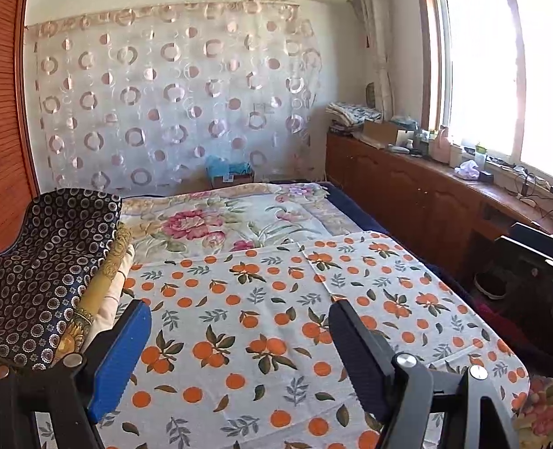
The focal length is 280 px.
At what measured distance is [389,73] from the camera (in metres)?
1.834

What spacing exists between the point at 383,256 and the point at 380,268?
4.2 cm

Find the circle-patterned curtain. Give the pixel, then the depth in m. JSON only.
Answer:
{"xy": [174, 103], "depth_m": 1.735}

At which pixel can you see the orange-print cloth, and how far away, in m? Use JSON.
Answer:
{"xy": [246, 337], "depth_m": 0.304}

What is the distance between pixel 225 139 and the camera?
199.5 centimetres

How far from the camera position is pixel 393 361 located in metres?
0.072

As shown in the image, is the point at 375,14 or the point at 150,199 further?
the point at 375,14

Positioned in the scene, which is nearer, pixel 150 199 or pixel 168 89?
pixel 150 199

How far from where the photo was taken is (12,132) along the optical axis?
26.24 inches

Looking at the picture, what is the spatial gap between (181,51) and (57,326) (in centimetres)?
195.3

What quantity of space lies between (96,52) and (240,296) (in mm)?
1978

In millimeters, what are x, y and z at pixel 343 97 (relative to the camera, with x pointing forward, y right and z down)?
(2151, 589, -1066)

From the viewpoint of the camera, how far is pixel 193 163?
197.2 cm

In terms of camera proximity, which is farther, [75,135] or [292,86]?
[292,86]

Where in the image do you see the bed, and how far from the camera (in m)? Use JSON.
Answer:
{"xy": [228, 220], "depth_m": 1.169}

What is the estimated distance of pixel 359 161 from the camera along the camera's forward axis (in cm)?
192.9

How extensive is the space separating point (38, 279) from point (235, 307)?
0.816 ft

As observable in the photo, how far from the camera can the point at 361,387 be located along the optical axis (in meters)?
0.076

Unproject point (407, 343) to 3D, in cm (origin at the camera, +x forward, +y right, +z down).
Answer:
(29.9, 16.9, 14.4)

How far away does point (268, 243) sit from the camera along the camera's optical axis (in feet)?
3.327
